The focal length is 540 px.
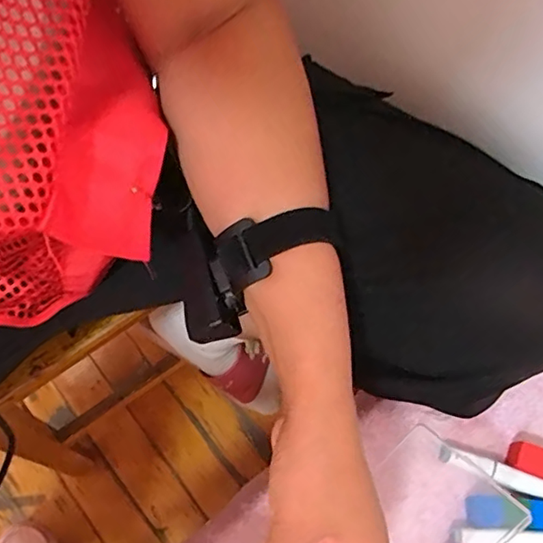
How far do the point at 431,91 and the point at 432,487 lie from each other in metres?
0.290

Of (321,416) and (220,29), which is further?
(220,29)

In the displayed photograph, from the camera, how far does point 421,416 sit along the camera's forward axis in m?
0.423

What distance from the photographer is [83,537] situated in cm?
78.8

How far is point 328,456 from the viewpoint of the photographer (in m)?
0.262

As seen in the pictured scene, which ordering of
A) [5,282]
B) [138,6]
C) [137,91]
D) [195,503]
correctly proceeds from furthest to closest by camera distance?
1. [195,503]
2. [5,282]
3. [137,91]
4. [138,6]

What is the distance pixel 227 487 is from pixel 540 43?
0.723 meters

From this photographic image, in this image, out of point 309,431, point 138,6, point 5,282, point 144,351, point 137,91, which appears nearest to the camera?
point 309,431

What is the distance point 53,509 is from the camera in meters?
0.801

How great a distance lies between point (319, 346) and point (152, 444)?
2.169 ft

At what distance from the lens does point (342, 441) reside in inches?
10.47

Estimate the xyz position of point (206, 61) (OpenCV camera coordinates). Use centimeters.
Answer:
(-3.7, -11.4, 31.6)

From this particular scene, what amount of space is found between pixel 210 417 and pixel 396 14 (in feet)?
2.187

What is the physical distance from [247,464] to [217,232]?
23.99 inches

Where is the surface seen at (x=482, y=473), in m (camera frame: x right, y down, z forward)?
(0.159, 0.153, 0.400)

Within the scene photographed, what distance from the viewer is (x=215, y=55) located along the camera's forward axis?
0.314m

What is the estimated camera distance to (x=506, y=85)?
370 mm

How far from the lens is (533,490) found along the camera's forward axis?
39.3 centimetres

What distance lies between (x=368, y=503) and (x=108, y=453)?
67.6 centimetres

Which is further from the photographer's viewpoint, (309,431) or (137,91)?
(137,91)

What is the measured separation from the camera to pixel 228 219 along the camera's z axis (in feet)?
1.046

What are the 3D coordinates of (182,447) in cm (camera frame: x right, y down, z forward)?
(-14.7, 29.1, 85.8)

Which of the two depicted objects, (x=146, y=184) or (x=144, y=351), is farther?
(x=144, y=351)
